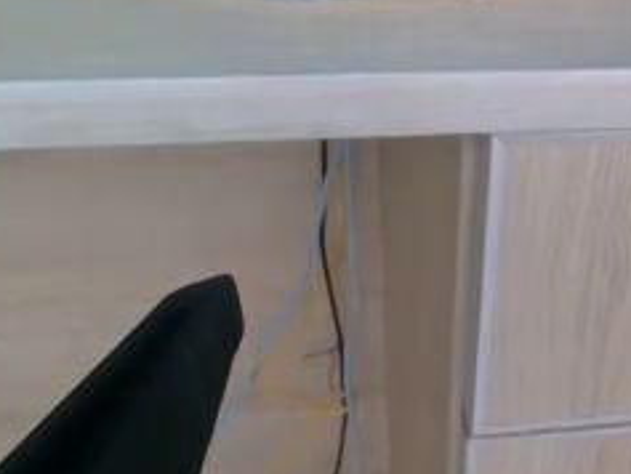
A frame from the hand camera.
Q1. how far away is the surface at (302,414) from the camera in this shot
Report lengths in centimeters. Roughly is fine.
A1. About 100 cm

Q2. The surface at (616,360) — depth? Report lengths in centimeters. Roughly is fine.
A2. About 32 cm

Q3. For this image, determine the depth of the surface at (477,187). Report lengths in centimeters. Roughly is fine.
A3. About 29 cm

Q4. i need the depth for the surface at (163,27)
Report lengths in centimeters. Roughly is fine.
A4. About 28 cm

